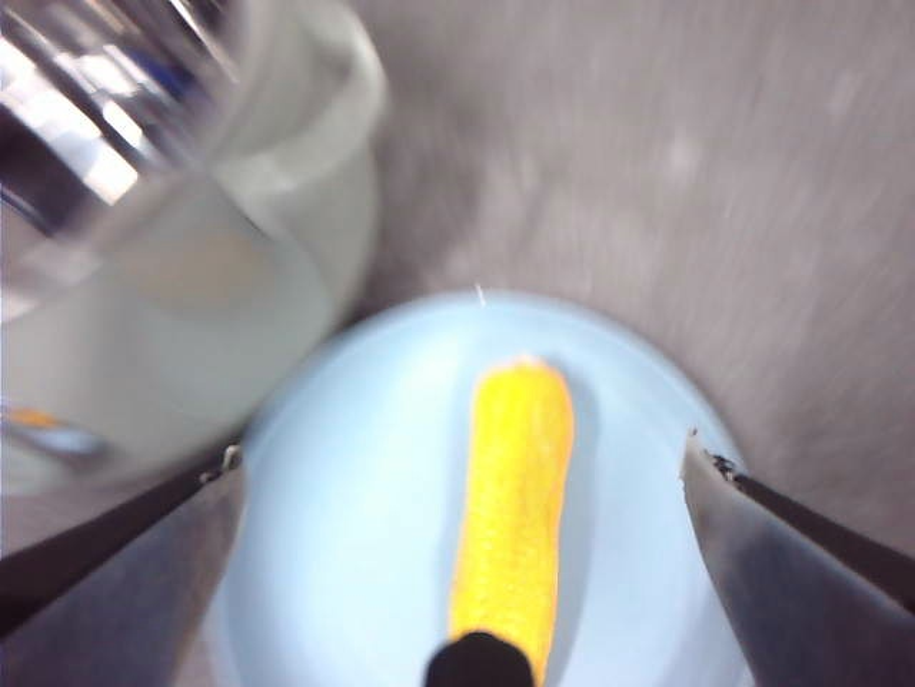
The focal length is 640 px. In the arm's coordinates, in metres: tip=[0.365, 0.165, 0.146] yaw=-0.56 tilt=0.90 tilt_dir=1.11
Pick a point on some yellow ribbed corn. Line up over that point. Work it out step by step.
Yellow ribbed corn: pixel (506, 571)
Where the gripper would land: (502, 563)
Offset right in the picture ≈ 0.002 m
Offset up in the picture ≈ -0.003 m
Picture right, in the arm's axes = (cos(yaw), sin(yaw)) = (cos(-0.56), sin(-0.56)) = (0.847, -0.531)
Picture up, in the arm's axes = (-sin(yaw), cos(yaw)) = (0.531, 0.847)
Move = offset right × picture right + offset up × picture up = 0.002 × (0.847, -0.531) + (-0.003) × (0.531, 0.847) = (0.000, -0.004) m
Goal = tip + move = (0.365, 0.165) + (0.000, -0.004) = (0.365, 0.161) m
Length of the move = √(0.000² + (-0.004)²) = 0.004 m
Lined up to begin with (within 0.02 m)? 0.004 < 0.02, so yes
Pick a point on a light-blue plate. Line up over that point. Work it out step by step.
Light-blue plate: pixel (332, 600)
Where the gripper would land: (502, 563)
Offset right in the picture ≈ -0.069 m
Offset up in the picture ≈ -0.007 m
Picture right, in the arm's axes = (cos(yaw), sin(yaw)) = (cos(-0.56), sin(-0.56)) = (0.847, -0.531)
Picture up, in the arm's axes = (-sin(yaw), cos(yaw)) = (0.531, 0.847)
Move = offset right × picture right + offset up × picture up = -0.069 × (0.847, -0.531) + (-0.007) × (0.531, 0.847) = (-0.062, 0.031) m
Goal = tip + move = (0.365, 0.165) + (-0.062, 0.031) = (0.303, 0.196) m
Length of the move = √((-0.062)² + 0.031²) = 0.069 m
Lined up to begin with (within 0.02 m)? 0.069 ≥ 0.02, so no
